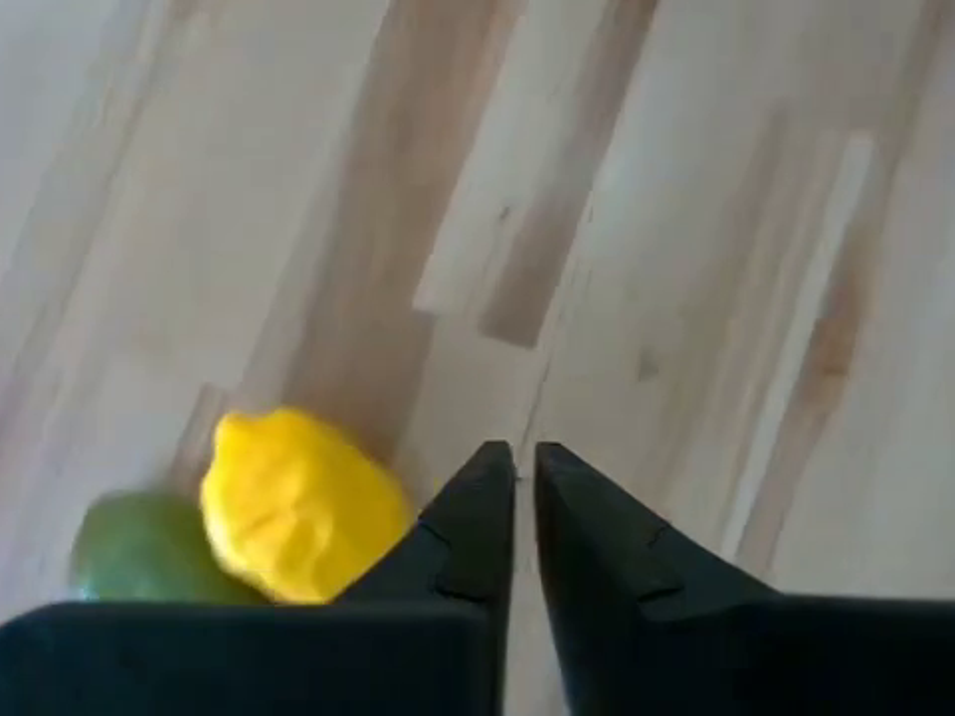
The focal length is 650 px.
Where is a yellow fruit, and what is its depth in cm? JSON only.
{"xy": [309, 516], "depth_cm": 16.5}
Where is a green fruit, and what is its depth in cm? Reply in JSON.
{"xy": [140, 549], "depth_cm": 17.3}
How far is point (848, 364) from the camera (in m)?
0.215
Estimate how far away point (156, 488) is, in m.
0.206
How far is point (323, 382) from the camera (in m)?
0.209
